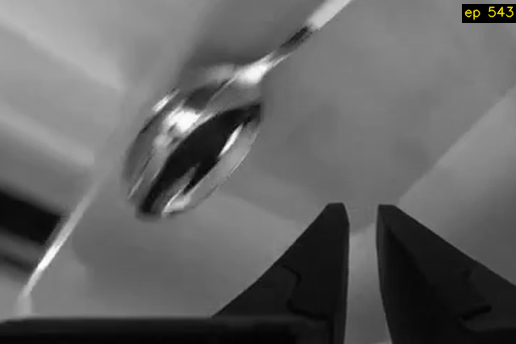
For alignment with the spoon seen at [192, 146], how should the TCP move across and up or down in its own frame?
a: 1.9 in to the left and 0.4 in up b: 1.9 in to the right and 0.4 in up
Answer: a
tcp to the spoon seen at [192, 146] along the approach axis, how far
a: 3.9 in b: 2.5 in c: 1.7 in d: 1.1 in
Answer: d
